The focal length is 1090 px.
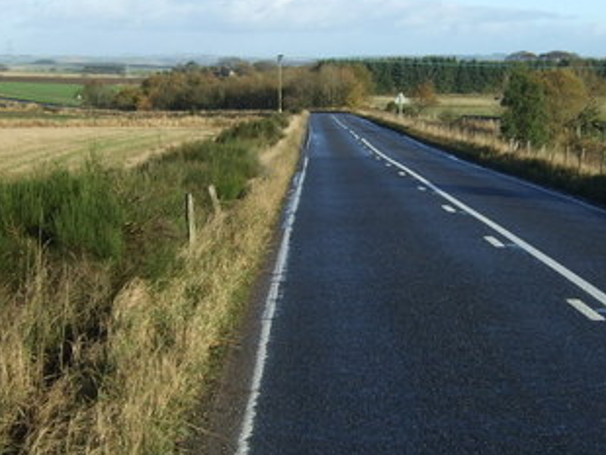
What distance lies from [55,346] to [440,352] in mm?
3082

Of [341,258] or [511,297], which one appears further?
[341,258]

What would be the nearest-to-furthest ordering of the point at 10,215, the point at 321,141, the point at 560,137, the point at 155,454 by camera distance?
the point at 155,454 < the point at 10,215 < the point at 560,137 < the point at 321,141

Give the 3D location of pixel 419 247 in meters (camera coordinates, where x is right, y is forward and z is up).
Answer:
(1.76, 16.45, -0.30)

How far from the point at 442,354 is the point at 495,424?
216 centimetres

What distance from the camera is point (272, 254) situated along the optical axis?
1614cm

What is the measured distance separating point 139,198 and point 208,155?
14.7m

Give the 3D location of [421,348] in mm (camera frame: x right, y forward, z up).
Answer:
(1003, 9243, -1023)

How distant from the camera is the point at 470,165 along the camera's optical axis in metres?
41.3

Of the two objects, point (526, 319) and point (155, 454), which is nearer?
point (155, 454)

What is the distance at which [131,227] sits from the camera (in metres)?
12.2

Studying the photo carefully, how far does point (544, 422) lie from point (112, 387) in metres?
2.73

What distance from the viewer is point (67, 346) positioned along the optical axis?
8650 millimetres

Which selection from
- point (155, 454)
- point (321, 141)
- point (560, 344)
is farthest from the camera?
point (321, 141)

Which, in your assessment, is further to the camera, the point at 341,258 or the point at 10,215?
the point at 341,258

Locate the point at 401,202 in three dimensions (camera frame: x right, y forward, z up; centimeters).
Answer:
(223, 2449, 57)

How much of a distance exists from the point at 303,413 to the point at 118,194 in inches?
233

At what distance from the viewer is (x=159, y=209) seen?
12.9m

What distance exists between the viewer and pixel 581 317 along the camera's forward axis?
1044 cm

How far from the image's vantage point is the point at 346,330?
10126mm

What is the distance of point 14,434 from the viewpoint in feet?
21.2

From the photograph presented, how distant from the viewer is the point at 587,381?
310 inches

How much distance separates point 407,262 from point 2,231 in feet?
18.8
